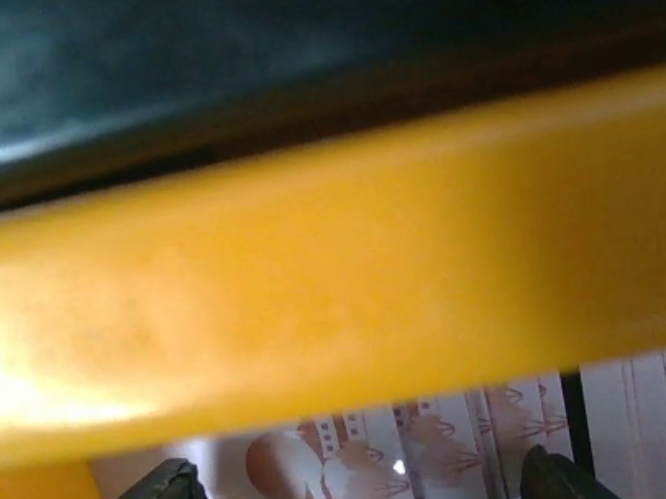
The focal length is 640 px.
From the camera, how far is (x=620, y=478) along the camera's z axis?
0.317 ft

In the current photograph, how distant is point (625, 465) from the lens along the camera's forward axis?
0.315ft

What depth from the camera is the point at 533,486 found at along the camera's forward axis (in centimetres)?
9.0

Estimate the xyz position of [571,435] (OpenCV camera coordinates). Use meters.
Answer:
(0.037, 0.029, 0.096)

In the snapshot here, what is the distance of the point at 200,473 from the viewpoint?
0.105 m

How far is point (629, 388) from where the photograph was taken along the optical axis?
94 millimetres

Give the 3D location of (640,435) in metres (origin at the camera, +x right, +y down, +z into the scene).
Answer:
(0.047, 0.028, 0.095)

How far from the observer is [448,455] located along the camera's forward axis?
9.9 centimetres

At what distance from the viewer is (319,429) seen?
10.1 centimetres

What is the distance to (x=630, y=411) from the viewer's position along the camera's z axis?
0.094 meters

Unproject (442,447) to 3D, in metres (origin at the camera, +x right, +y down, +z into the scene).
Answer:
(0.017, 0.031, 0.099)

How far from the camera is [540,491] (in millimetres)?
87
